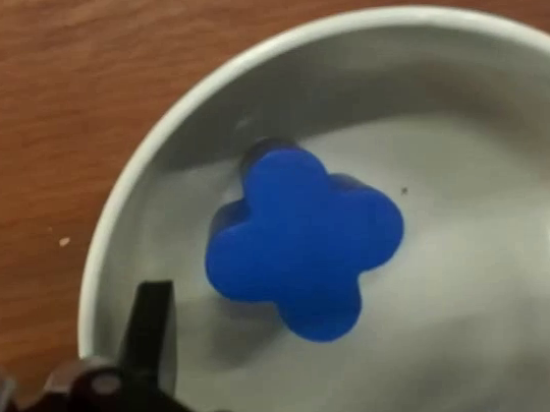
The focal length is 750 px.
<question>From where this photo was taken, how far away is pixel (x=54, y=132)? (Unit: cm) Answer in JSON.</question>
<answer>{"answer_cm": 20.5}</answer>
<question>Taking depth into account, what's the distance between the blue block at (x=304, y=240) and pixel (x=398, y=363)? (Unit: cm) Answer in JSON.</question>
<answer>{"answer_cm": 5.2}</answer>
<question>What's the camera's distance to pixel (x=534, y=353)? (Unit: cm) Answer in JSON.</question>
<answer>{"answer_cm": 19.4}</answer>
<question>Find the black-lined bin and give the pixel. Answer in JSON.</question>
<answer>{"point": null}</answer>
